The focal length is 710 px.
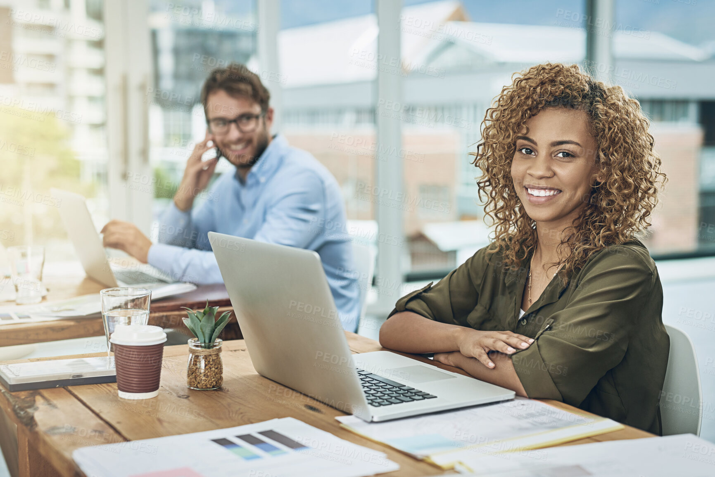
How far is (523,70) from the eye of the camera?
63.2 inches

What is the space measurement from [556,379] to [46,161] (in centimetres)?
296

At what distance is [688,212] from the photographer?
5.33 m

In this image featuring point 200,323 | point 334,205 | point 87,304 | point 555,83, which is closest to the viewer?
point 200,323

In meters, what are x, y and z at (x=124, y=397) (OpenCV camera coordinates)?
(-0.36, 0.25, 1.10)

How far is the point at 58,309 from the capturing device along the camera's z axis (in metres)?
1.78

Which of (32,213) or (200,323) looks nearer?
(200,323)

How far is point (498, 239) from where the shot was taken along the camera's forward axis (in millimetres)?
1636

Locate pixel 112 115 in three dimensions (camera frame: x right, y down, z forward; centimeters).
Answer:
(-122, -61, 355)

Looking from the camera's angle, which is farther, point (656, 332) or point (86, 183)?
point (86, 183)

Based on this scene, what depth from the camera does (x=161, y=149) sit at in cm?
368

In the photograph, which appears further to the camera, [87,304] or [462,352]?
[87,304]

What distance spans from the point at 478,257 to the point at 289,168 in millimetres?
1024

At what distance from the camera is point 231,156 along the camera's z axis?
8.58 feet

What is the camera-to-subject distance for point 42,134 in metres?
3.39

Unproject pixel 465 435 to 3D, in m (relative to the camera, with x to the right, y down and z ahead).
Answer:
(0.14, 0.26, 0.94)

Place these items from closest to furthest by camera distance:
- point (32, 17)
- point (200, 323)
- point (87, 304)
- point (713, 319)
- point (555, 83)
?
point (200, 323), point (555, 83), point (87, 304), point (32, 17), point (713, 319)

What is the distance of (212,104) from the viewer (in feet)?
8.45

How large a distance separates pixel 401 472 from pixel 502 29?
4.06 metres

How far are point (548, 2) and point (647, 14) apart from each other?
874 mm

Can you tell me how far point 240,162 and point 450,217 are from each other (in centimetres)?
215

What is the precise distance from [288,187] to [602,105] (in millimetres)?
1192

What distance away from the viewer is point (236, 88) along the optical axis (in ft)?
8.29
